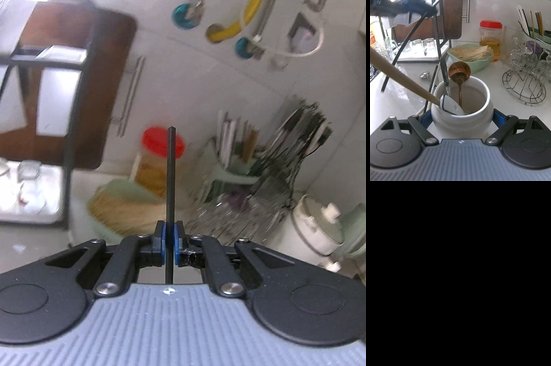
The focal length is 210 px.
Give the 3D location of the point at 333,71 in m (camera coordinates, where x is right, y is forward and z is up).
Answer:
(0.552, 0.533, 0.393)

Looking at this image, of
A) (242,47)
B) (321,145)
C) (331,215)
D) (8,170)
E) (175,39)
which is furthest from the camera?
(321,145)

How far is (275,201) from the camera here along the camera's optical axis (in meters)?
0.508

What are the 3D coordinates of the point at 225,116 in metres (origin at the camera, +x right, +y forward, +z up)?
(0.097, 0.459, 0.150)

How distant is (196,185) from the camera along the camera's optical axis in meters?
0.490

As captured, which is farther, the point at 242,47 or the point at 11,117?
the point at 242,47

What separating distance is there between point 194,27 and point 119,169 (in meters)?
0.386

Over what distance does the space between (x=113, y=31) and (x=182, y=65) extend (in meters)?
0.165

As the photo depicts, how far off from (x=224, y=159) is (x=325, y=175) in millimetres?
859

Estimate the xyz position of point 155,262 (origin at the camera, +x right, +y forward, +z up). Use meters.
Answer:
(-0.013, 0.099, -0.039)

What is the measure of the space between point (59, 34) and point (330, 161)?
125.2 centimetres

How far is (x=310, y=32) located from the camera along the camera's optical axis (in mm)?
373

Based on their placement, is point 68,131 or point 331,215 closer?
point 68,131

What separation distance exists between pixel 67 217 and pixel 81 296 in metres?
0.336

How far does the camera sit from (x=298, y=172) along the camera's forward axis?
2.942 feet

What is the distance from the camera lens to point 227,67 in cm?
42.9

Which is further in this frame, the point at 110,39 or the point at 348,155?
the point at 348,155

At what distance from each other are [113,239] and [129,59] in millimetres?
330

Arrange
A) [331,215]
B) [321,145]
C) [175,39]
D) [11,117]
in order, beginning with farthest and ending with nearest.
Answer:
[321,145] > [331,215] > [175,39] > [11,117]

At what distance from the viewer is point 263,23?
342 mm

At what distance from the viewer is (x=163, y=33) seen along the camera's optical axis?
0.331 metres

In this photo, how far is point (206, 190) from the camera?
46.6 centimetres

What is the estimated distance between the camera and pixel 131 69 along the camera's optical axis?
340 mm
